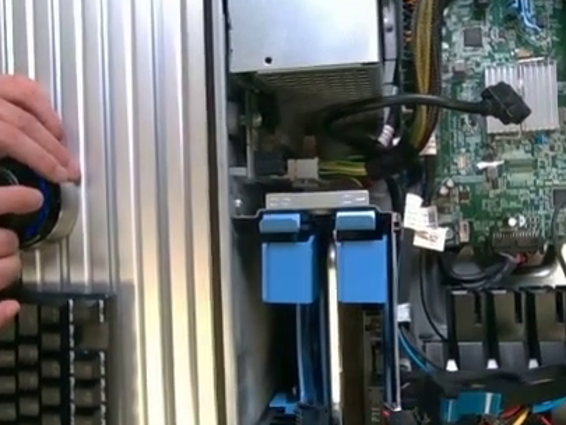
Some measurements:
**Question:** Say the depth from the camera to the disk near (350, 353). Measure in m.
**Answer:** Roughly 0.239 m.

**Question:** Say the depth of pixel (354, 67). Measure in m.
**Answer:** Roughly 0.227 m.

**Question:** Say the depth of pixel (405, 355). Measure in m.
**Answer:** Roughly 0.277 m.

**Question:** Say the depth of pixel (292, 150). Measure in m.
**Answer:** Roughly 0.316 m.

